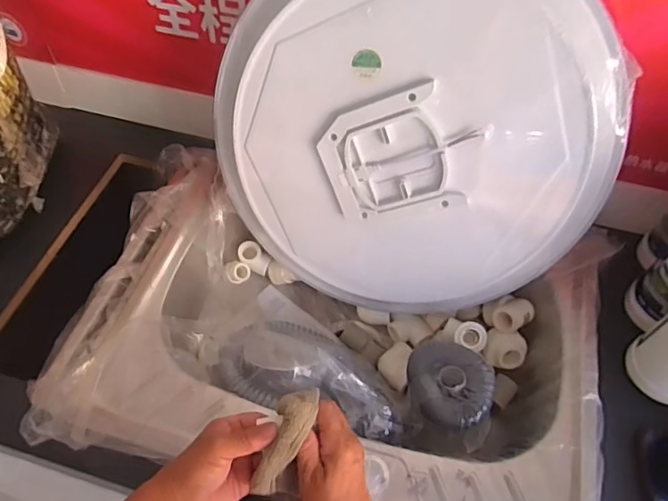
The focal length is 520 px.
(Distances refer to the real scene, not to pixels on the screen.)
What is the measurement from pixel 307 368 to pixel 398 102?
312 mm

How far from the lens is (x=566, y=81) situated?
1.732 ft

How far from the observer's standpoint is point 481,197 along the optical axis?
1.968ft

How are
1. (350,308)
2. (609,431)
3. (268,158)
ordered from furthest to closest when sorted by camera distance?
(350,308) > (268,158) > (609,431)

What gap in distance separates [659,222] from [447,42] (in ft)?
1.240

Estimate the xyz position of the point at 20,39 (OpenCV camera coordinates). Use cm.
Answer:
(-46.5, -31.1, 76.8)

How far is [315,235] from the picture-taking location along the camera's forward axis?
2.224 feet

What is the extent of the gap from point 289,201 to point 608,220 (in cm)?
45.9

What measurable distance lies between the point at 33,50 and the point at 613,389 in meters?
0.902

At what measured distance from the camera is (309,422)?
44.0 centimetres

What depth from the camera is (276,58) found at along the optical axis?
0.573 meters

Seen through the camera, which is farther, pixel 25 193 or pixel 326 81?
pixel 25 193

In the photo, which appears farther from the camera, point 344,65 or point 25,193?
point 25,193

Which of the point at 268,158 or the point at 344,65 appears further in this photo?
the point at 268,158

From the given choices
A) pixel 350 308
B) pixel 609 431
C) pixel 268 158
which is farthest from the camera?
pixel 350 308

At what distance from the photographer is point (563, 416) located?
560 millimetres

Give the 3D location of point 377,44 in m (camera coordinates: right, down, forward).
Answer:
(0.042, -0.205, 0.546)

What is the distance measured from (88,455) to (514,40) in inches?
23.36

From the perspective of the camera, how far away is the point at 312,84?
0.582 m

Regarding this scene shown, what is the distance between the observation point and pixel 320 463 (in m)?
0.431

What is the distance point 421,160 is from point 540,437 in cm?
32.2

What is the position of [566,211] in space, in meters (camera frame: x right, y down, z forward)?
(0.254, -0.041, 0.596)

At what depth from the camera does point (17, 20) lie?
74.8 cm
